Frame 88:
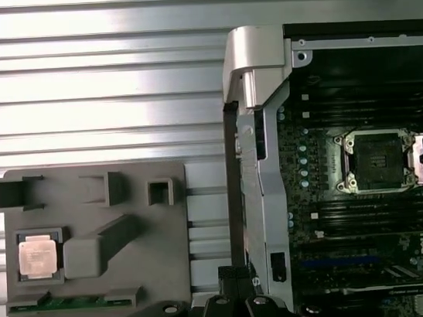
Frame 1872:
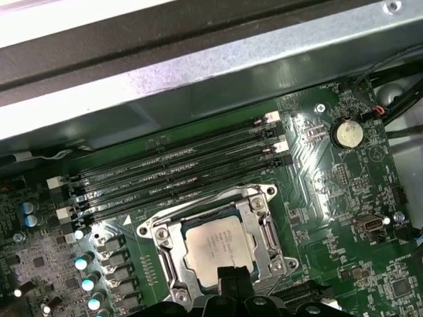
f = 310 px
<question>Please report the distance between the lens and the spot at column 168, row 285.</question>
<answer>0.212 m</answer>
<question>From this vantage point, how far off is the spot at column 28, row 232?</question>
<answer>0.211 m</answer>
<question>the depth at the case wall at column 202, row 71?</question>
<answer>0.068 m</answer>
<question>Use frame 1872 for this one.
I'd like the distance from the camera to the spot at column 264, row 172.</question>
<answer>0.219 m</answer>
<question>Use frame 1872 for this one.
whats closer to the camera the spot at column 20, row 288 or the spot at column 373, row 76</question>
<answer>The spot at column 20, row 288</answer>
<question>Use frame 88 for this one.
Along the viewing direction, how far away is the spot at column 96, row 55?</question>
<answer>0.384 m</answer>
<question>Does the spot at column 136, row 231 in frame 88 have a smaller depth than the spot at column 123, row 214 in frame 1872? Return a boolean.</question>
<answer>False</answer>
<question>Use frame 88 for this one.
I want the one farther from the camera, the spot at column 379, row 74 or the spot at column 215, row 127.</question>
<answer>The spot at column 215, row 127</answer>
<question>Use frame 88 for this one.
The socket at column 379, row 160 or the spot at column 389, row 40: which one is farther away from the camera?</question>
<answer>The socket at column 379, row 160</answer>
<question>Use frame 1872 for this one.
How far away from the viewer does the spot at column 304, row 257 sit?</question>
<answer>0.221 m</answer>
